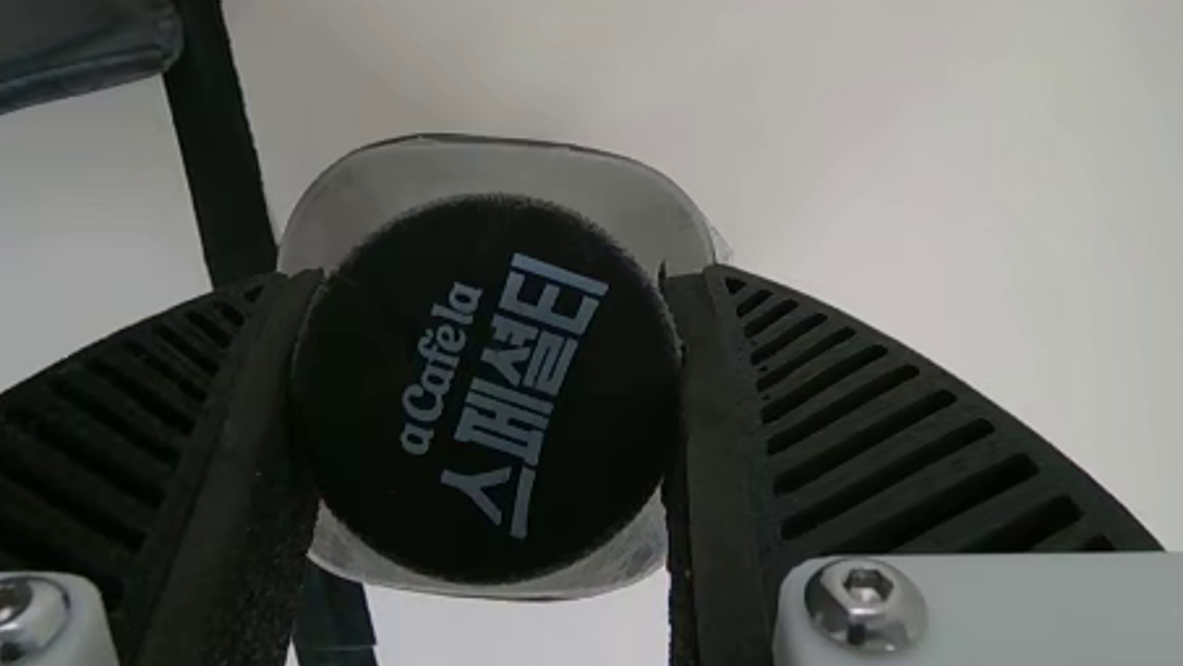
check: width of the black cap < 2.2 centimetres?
No.
